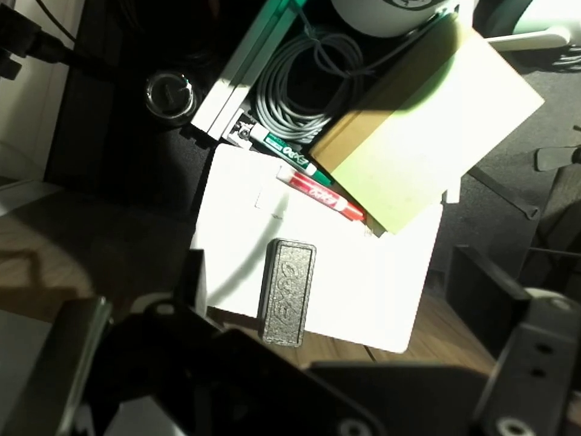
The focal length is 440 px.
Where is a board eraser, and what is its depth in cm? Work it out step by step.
Position in the image: (287, 294)
Edges: (277, 344), (292, 240)
Apparent size = √((292 − 277)² + (344 − 240)²) = 105 px
True size ≈ 13.3 cm
Depth = focal length × true size / apparent size = 440 × 13.3 / 105 = 55.7 cm
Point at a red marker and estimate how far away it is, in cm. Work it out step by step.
Position in the image: (321, 193)
Edges: (279, 170), (364, 219)
Apparent size = √((364 − 279)² + (219 − 170)²) = 98 px
True size ≈ 12.3 cm
Depth = focal length × true size / apparent size = 440 × 12.3 / 98 = 55.2 cm
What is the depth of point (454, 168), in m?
0.529
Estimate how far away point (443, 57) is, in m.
0.501
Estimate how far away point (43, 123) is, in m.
1.536
